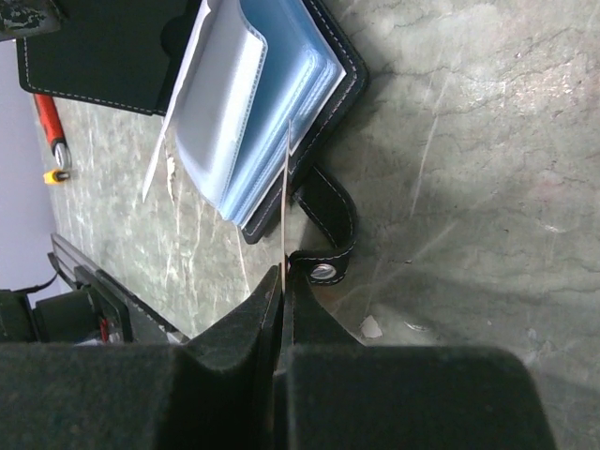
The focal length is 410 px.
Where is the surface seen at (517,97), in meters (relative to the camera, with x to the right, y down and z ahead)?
(0.054, -0.031, 0.099)

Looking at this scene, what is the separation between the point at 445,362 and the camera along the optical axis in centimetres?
3.2

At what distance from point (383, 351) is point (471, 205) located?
3.66 inches

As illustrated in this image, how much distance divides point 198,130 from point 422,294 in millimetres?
119

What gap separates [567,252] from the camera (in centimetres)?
9.7

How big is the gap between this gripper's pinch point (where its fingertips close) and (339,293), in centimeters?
2.7

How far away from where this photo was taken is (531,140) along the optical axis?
0.099m

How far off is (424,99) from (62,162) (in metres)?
0.494

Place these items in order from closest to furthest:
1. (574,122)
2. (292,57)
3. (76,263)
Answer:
(574,122)
(292,57)
(76,263)

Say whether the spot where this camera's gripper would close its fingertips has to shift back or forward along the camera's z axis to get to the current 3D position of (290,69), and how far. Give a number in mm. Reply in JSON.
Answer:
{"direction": "back", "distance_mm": 18}

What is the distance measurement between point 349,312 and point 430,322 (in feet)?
0.124

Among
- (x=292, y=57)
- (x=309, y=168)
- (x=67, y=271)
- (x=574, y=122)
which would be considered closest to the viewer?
(x=574, y=122)

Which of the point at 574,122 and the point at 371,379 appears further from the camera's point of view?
the point at 574,122

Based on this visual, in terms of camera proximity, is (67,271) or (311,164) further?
(67,271)

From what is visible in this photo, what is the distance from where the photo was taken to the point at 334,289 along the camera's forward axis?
6.53 inches

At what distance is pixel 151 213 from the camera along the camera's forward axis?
31.3 cm

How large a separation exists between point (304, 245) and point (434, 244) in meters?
0.063

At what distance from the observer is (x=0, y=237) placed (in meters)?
0.659

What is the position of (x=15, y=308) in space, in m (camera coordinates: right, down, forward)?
(-0.298, 0.088, 0.425)

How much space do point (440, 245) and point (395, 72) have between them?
55 mm

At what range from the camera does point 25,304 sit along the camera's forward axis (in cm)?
44.2

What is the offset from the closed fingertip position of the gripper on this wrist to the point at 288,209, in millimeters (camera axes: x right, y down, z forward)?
(0, -25, 25)

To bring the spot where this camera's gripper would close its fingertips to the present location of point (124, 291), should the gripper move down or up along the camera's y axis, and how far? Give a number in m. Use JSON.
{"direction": "down", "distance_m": 0.052}

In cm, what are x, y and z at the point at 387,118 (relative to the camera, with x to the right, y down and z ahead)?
(2.8, -3.4, 13.0)

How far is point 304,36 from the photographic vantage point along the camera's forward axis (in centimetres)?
12.7

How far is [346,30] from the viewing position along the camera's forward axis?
13.5cm

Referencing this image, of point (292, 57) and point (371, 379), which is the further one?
point (292, 57)
